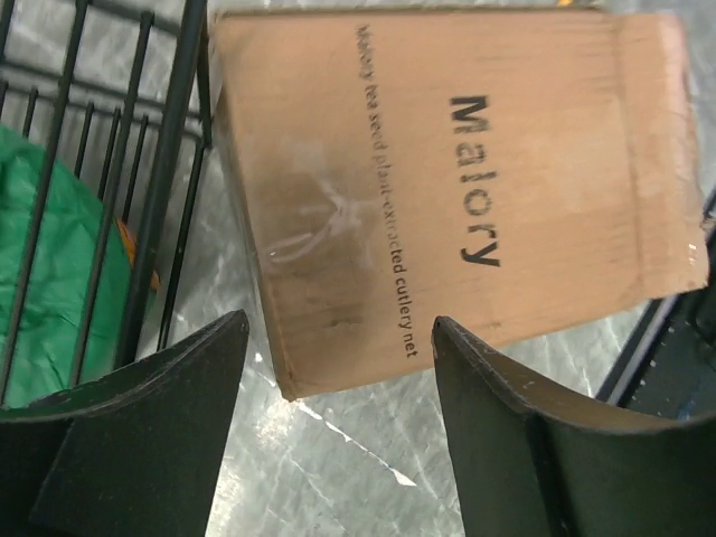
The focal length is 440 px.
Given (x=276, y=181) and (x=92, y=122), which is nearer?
(x=276, y=181)

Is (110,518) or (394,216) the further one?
(394,216)

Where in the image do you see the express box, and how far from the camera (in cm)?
(448, 190), 21.0 cm

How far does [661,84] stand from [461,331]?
23.7cm

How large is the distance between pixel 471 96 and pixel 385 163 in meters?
0.06

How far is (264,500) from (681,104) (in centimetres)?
35.9

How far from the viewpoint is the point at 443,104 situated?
0.685 feet

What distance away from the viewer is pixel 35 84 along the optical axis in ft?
0.80

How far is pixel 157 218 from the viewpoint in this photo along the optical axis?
0.11 meters

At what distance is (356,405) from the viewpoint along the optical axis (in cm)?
30.5

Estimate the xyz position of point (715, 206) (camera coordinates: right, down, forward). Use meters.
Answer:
(0.356, -0.064, 0.430)

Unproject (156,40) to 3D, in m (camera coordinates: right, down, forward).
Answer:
(-0.122, -0.140, 0.263)

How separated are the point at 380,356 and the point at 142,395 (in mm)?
132

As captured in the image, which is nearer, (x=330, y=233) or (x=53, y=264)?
(x=53, y=264)

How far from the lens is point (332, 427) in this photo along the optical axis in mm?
299

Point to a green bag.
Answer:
[45, 269]

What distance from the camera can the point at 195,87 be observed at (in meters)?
0.27

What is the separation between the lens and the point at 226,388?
5.00 inches

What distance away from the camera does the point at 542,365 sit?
357 mm
